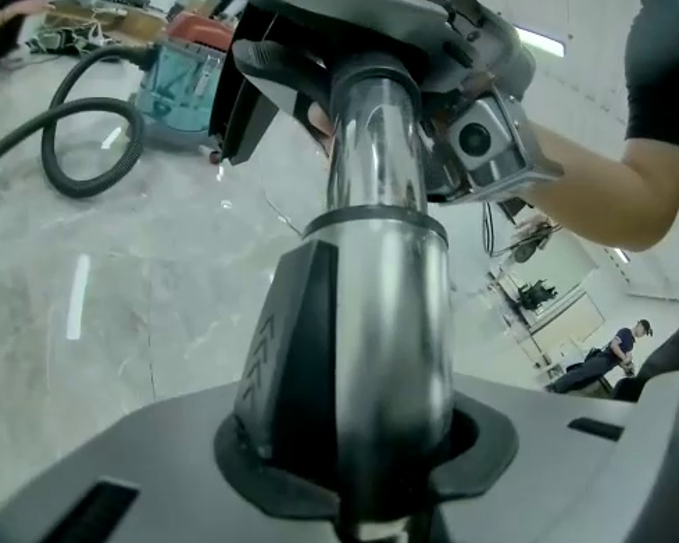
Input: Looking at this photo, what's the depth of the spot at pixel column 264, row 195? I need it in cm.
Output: Approx. 76.4 cm.
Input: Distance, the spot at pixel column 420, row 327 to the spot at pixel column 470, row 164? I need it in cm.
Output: Approx. 10.0 cm.
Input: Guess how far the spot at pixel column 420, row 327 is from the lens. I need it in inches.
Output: Approx. 2.3 in.
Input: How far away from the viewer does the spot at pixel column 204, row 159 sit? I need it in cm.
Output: Approx. 65.5 cm.
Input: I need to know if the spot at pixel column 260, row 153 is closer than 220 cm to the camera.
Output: Yes.
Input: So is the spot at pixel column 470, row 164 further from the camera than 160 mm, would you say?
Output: No.
